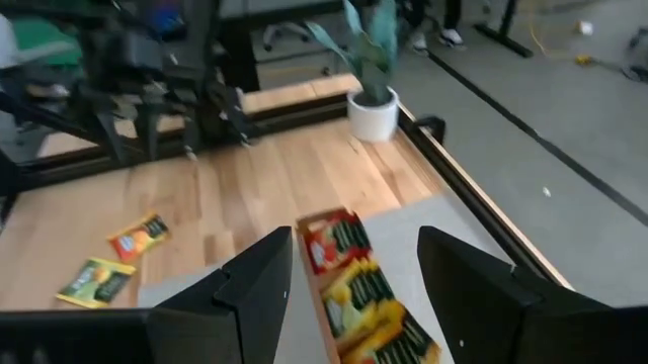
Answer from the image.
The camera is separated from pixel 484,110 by 227.2 centimetres.
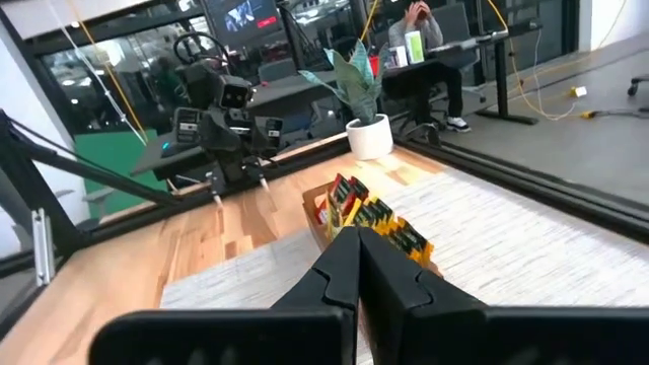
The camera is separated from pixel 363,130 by 69.6 centimetres.
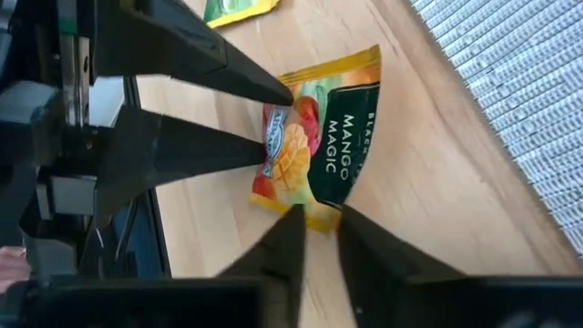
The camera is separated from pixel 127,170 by 12.2 centimetres.
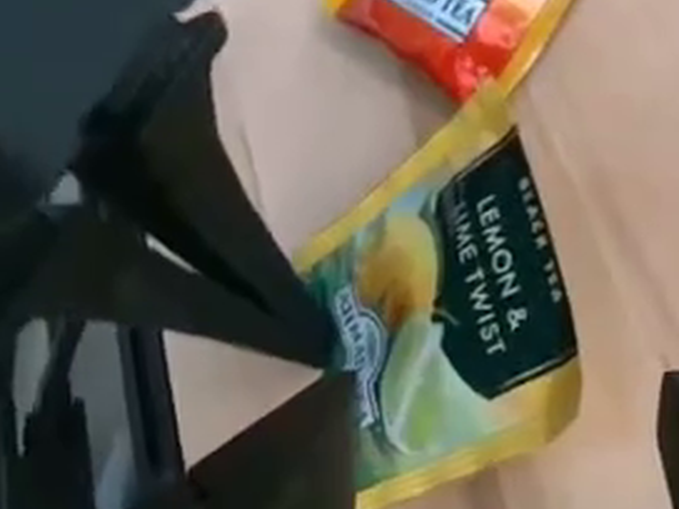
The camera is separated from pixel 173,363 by 24.0 centimetres.
